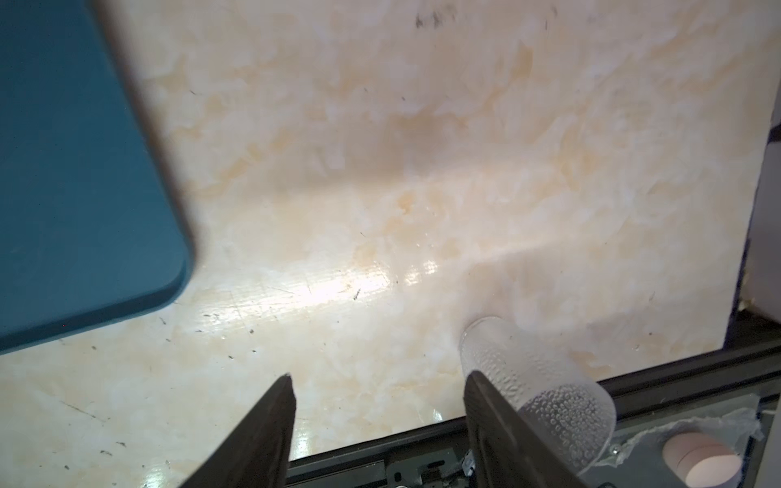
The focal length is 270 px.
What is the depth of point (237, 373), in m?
0.209
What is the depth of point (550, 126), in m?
0.191
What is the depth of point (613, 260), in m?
0.224
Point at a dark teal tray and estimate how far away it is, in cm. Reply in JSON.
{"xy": [96, 253], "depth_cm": 17.1}
